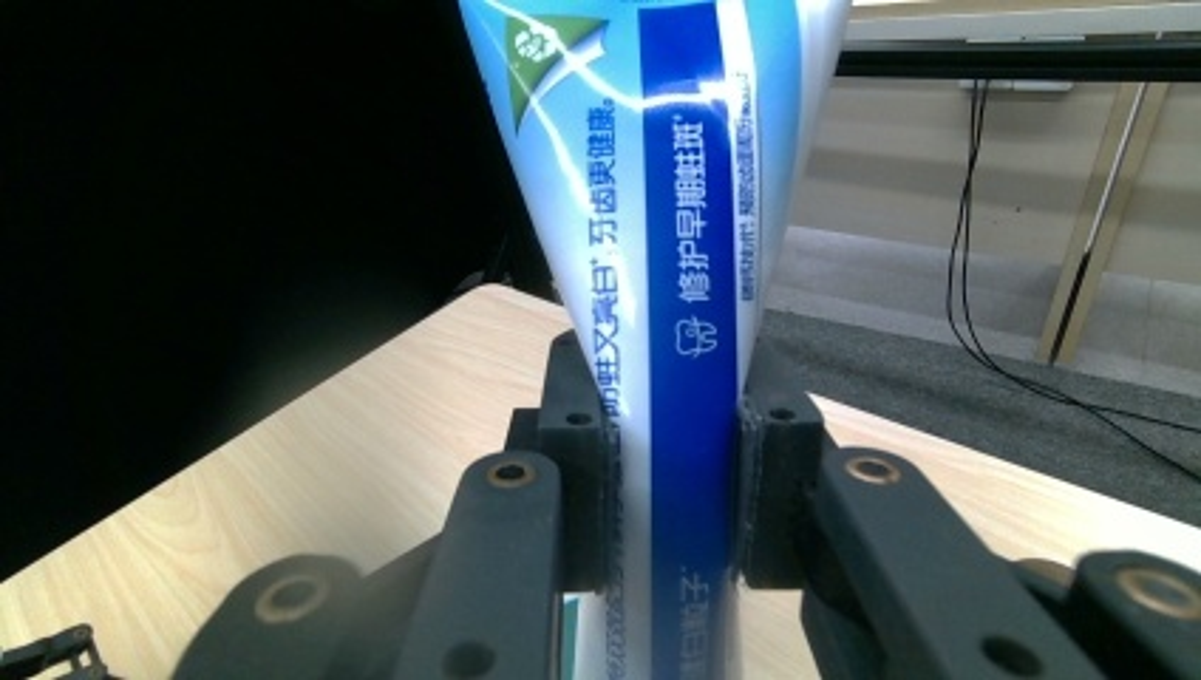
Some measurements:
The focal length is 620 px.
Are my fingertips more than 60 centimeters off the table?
no
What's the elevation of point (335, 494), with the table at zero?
It's 0.0 centimeters up.
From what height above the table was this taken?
It's 31.6 centimeters up.
